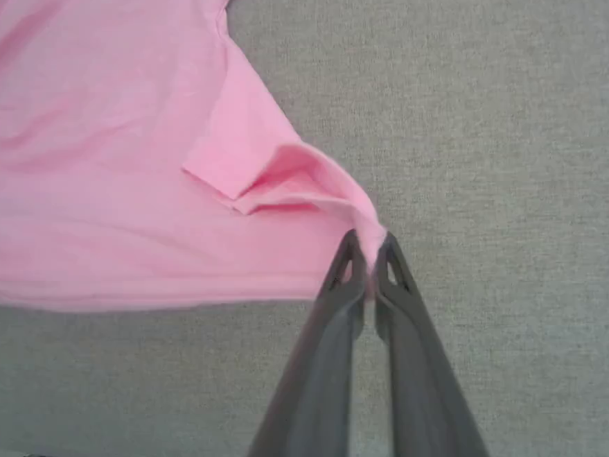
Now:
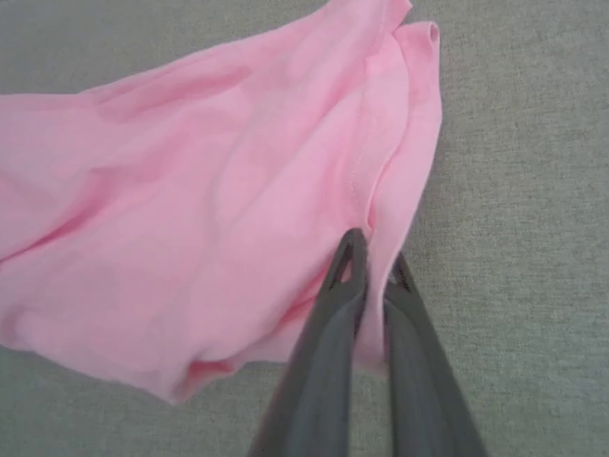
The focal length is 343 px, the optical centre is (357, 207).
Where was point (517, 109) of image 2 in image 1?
[429, 24]
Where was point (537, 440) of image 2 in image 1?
[431, 262]
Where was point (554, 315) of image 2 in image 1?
[446, 174]
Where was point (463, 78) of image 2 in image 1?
[389, 1]
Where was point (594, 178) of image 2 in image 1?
[480, 75]
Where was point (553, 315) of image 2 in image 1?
[445, 174]
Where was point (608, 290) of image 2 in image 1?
[484, 154]
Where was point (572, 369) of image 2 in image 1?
[457, 211]
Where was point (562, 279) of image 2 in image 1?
[453, 148]
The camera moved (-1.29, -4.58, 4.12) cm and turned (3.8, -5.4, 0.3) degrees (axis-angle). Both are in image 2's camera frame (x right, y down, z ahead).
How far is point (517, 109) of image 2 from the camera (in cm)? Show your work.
Same point in image 1: (429, 24)
Lens distortion: small
Without the rotation = (429, 24) rotated by (-3.8, 5.4, -0.3) degrees = (460, 48)
Disparity in y = 48 - 109 = -61 px
Pixels from centre = 48 - 207 = -159 px
Depth = (focal length * move down - pixels from centre * move ahead) / disparity = (343 * (-4.58) - (-159) * 4.12) / (-61) = (-1570.94 - (-655.08)) / (-61) = -915.86 / (-61) = 15.0 cm
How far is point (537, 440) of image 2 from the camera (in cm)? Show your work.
Same point in image 1: (431, 262)
Lens distortion: small
Without the rotation = (431, 262) rotated by (-3.8, 5.4, -0.3) degrees = (467, 287)
Disparity in y = 287 - 440 = -153 px
Pixels from centre = 287 - 207 = 80 px
Depth = (focal length * move down - pixels from centre * move ahead) / disparity = (343 * (-4.58) - 80 * 4.12) / (-153) = (-1570.94 - 329.6) / (-153) = -1900.54 / (-153) = 12.4 cm
